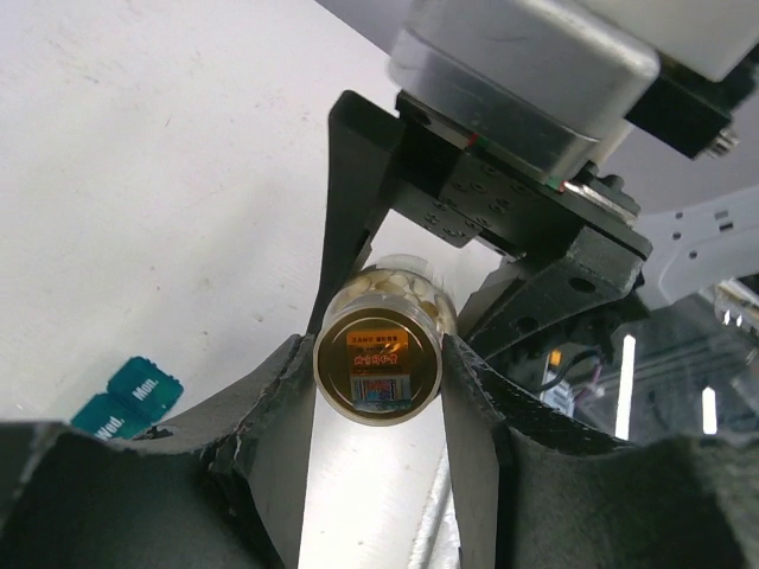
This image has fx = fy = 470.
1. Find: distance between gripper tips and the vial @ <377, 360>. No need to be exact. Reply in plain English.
From the end effector fingertips to the vial @ <377, 360> it is 1 centimeter.
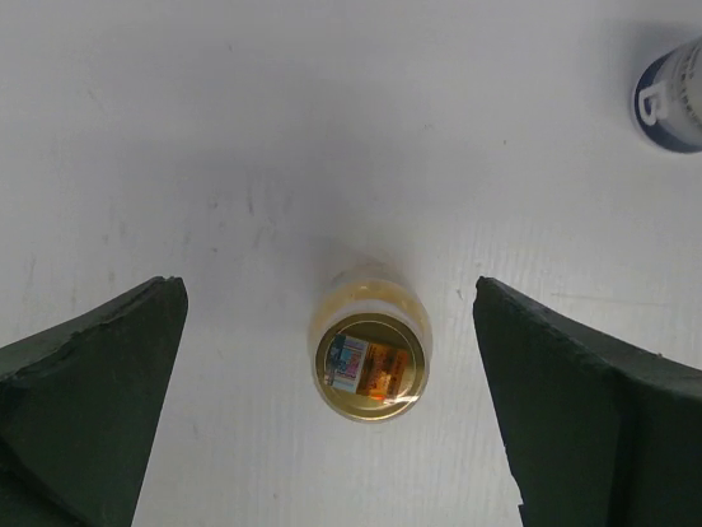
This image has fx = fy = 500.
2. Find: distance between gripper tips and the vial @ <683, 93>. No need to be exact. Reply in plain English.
From the end effector fingertips to the vial @ <683, 93> it is 17 centimeters.
